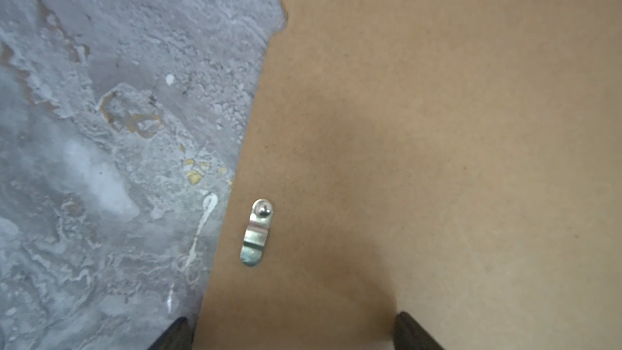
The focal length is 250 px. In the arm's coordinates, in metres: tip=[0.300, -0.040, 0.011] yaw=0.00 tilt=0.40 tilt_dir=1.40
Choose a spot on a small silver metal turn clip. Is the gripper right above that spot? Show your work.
Small silver metal turn clip: pixel (257, 232)
Where the gripper would land: (290, 327)
Gap right in the picture: about -0.012 m
Gap up in the picture: about 0.035 m
Picture right, in the arm's axes = (cos(yaw), sin(yaw)) = (cos(0.00), sin(0.00)) = (1.000, 0.000)
Picture up, in the arm's axes = (-sin(yaw), cos(yaw)) = (0.000, 1.000)
Move = gap right * picture right + gap up * picture up = -0.012 * (1.000, 0.000) + 0.035 * (0.000, 1.000) = (-0.012, 0.035) m
Goal = tip + move = (0.300, -0.040) + (-0.012, 0.035) = (0.288, -0.005) m
Length of the move = sqrt((-0.012)^2 + 0.035^2) = 0.037 m
Lined up (within 0.02 m)? 0.037 >= 0.02, so no
